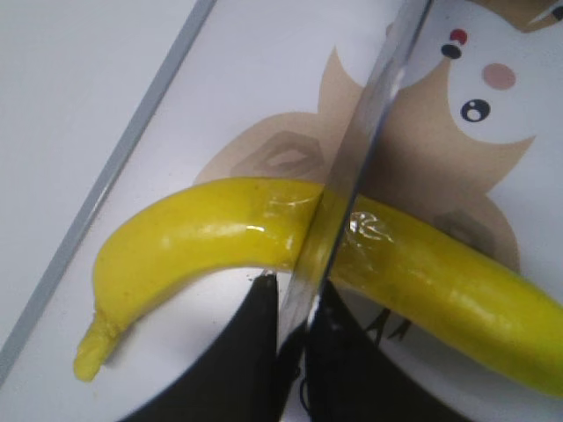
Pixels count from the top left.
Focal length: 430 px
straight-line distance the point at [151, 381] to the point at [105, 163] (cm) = 8.9
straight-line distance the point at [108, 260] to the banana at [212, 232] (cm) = 3.9
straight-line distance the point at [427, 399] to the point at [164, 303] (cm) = 12.7
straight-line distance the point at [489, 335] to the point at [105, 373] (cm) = 14.1
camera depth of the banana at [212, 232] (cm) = 14.3
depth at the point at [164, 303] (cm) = 17.3
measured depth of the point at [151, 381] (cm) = 17.0
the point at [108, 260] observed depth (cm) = 15.1
